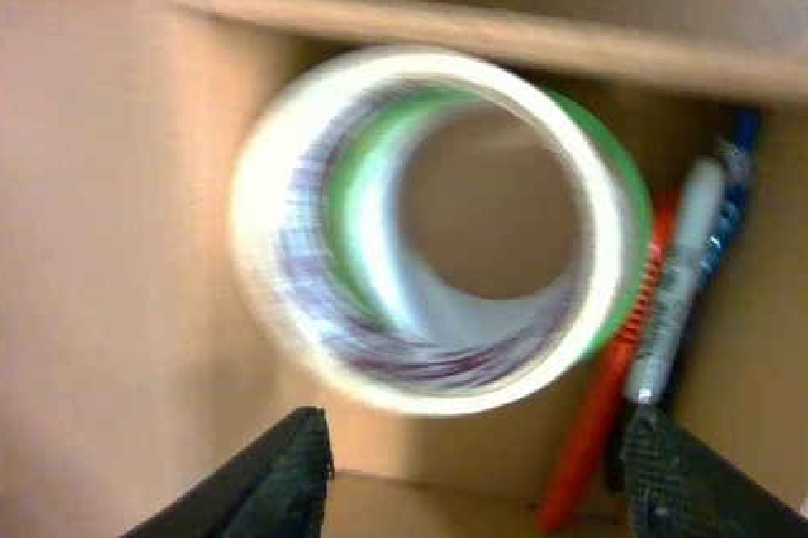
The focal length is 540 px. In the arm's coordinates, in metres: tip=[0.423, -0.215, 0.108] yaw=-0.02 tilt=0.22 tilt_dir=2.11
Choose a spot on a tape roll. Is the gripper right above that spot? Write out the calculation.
Tape roll: at (417, 378)
Spot straight below the gripper: (517, 252)
Offset right in the picture ≈ -0.023 m
Offset up in the picture ≈ -0.018 m
Picture right, in the arm's axes = (cos(yaw), sin(yaw)) = (cos(-0.02), sin(-0.02)) = (1.000, -0.020)
Picture up, in the arm's axes = (-sin(yaw), cos(yaw)) = (0.020, 1.000)
Move = offset right × picture right + offset up × picture up = -0.023 × (1.000, -0.020) + (-0.018) × (0.020, 1.000) = (-0.023, -0.018) m
Goal = tip + move = (0.423, -0.215) + (-0.023, -0.018) = (0.400, -0.233) m
Length of the move = √((-0.023)² + (-0.018)²) = 0.029 m
Lined up (within 0.02 m)? 0.029 ≥ 0.02, so no
